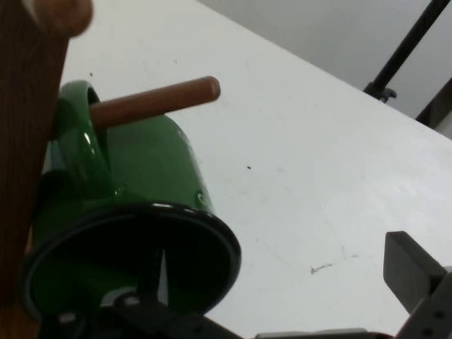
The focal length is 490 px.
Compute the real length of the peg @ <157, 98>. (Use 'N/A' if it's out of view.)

1.8 in

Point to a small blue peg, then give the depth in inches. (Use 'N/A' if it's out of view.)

N/A

